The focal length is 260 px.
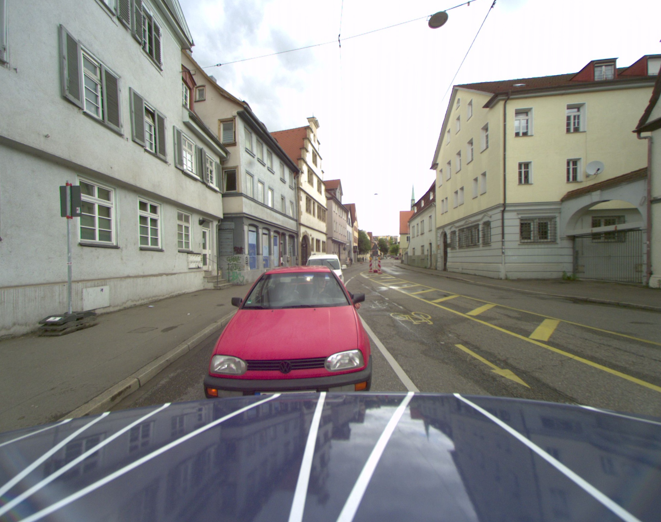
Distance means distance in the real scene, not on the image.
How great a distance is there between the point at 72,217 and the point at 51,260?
1253mm

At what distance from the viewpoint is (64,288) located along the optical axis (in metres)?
5.01

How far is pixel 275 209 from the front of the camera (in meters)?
19.0

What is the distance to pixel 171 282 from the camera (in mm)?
9359

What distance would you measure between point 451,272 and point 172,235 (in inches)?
860

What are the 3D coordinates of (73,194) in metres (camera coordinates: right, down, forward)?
(-5.17, -1.33, 5.08)

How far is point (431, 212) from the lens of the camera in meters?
29.7

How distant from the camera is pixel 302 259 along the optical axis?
2572cm

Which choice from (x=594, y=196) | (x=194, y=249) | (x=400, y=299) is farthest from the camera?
(x=594, y=196)

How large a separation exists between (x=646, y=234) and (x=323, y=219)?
2644 cm

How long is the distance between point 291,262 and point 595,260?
66.4 feet

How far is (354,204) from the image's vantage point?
6276cm

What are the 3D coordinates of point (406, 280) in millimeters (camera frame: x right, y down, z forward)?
(5150, 1354, 17831)

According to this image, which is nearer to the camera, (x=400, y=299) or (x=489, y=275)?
(x=400, y=299)

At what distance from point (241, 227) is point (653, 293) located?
1791 cm

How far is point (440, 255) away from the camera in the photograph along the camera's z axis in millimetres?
26999

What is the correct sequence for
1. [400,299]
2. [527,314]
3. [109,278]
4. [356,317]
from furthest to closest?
[400,299]
[527,314]
[109,278]
[356,317]

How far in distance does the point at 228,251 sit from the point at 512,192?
16770mm

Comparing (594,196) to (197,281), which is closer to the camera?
(197,281)

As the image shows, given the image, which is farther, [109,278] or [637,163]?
[637,163]

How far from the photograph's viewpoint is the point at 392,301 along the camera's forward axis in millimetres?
9618

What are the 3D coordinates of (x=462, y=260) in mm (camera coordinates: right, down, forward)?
(10736, -9, 21555)

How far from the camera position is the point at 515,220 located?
1580 centimetres
